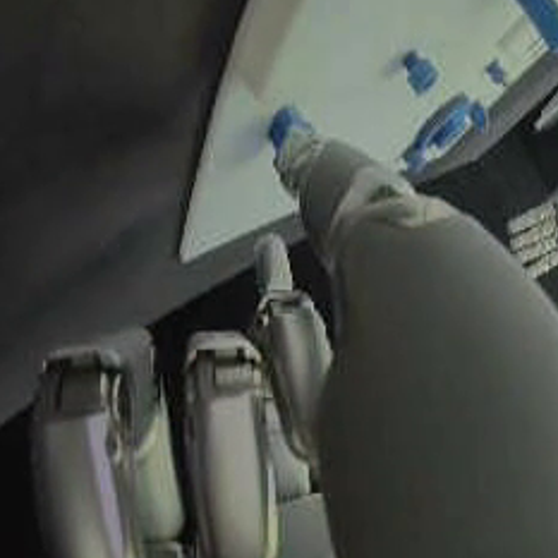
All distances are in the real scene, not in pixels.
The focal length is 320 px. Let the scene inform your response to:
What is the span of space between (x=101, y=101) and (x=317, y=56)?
73mm

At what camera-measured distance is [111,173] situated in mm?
120

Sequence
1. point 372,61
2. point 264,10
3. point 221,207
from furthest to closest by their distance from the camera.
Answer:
point 221,207 > point 372,61 > point 264,10

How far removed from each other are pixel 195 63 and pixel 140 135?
0.098 feet

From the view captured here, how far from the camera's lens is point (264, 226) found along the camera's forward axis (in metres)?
0.264

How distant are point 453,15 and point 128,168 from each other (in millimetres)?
152

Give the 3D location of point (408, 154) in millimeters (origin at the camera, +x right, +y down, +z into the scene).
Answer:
(123, -100, 290)

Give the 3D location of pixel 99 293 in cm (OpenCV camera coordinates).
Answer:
(-10.5, 0.5, 17.7)

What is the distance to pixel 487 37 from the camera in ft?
0.559

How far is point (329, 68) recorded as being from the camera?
0.115 metres

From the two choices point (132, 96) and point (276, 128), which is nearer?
point (132, 96)

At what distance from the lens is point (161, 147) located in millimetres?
127

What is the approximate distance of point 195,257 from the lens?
0.224 meters

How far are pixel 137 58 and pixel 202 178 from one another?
6.1 centimetres

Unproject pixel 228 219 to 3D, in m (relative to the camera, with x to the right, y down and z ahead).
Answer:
(-0.031, -0.029, 0.197)

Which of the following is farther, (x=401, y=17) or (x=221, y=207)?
(x=221, y=207)

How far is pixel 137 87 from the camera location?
0.323 feet

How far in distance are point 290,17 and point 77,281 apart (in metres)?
0.141

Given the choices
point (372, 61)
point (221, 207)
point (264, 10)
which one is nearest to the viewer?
point (264, 10)

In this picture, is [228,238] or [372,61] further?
[228,238]

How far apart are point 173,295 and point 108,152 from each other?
148 mm

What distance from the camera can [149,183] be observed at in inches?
5.48

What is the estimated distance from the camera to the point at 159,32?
0.287ft
